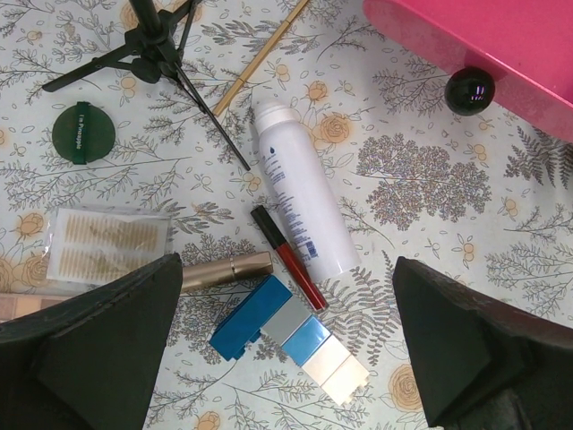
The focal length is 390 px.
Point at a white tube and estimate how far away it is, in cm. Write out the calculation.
Position in the image: (303, 210)
Opposite edges: (265, 100), (335, 278)
Span in the image = √((335 − 265)² + (278 − 100)²) = 191 px
Physical span ≈ 15.5 cm
Distance = focal length × physical span / span in the image = 390 × 15.5 / 191 = 31.6 cm
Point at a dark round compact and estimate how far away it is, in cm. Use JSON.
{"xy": [82, 133], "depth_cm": 32.1}
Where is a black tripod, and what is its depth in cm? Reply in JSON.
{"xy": [151, 54], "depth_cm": 28.1}
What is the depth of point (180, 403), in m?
0.31
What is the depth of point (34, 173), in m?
0.33
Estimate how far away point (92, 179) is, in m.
0.33
